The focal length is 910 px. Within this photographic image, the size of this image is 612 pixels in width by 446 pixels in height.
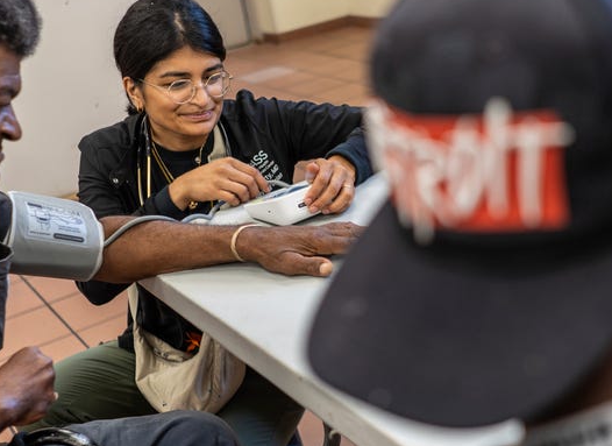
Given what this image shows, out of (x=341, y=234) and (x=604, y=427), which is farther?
(x=341, y=234)

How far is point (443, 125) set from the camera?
455 millimetres

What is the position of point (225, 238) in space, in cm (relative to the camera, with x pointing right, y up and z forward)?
(-13, -2, 150)

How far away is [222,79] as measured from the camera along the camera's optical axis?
194cm

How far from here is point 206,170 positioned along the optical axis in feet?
5.71

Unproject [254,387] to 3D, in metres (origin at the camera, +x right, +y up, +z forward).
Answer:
(-0.10, -0.30, 1.67)

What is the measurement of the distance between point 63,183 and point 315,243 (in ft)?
10.00

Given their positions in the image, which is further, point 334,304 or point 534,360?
point 334,304

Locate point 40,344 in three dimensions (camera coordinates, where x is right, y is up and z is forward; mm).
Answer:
(-844, -384, 2900)

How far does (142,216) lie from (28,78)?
99.9 inches

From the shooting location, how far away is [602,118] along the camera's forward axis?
42cm

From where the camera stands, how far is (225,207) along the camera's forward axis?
69.1 inches

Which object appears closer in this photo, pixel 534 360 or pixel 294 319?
pixel 534 360

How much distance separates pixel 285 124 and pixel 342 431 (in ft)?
3.63

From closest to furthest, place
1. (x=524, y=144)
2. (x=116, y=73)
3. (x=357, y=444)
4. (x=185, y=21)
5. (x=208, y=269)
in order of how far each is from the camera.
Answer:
1. (x=524, y=144)
2. (x=357, y=444)
3. (x=208, y=269)
4. (x=185, y=21)
5. (x=116, y=73)

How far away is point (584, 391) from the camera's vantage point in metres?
0.46

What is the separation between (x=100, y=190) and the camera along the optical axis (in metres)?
1.87

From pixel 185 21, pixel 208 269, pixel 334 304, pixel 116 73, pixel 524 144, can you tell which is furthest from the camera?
pixel 116 73

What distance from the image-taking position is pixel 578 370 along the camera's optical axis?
1.46 feet

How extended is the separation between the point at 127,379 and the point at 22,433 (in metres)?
0.50

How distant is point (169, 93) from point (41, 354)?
2.52 ft

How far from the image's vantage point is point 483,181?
17.9 inches

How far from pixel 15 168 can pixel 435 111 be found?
3.93m
